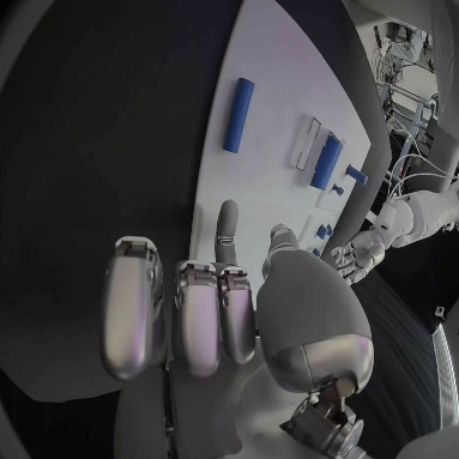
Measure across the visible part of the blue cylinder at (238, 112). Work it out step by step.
Real span ≈ 5.0 cm
Opposite edges: (229, 151), (246, 79)
Apparent span = √((246 − 229)² + (151 − 79)²) = 74 px
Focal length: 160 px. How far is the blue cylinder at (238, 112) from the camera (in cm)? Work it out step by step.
Depth = focal length × real span / apparent span = 160 × 5.0 / 74 = 10.8 cm
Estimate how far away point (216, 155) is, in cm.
13.2
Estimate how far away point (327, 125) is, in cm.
19.4
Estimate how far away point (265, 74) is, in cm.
11.5
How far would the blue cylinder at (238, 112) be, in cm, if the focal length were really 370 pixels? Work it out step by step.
Depth = focal length × real span / apparent span = 370 × 5.0 / 74 = 25.0 cm
